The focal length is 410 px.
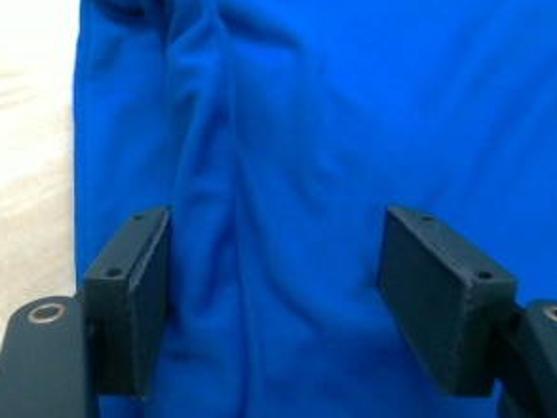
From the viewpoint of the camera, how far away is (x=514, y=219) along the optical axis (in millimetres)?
123

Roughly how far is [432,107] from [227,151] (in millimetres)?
76

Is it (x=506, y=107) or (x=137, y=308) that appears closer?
(x=137, y=308)

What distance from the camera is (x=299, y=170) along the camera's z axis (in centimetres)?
11.8

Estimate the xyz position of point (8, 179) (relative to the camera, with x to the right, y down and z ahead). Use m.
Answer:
(-0.083, -0.009, 0.120)

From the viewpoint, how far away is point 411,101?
145 mm

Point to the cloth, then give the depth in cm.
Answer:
(335, 126), 13.0 cm

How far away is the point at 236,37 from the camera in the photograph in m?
0.153

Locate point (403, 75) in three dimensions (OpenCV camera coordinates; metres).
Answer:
(0.045, -0.049, 0.154)

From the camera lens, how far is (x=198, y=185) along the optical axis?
0.334ft

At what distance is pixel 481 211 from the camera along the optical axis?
0.404ft

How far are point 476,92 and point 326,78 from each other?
0.056 metres

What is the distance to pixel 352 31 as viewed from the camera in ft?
0.543

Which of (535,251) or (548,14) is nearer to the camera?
(535,251)

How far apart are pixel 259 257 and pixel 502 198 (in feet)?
0.253

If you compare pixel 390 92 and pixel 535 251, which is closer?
pixel 535 251

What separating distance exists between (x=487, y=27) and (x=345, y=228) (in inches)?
4.85

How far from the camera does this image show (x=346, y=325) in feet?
0.300
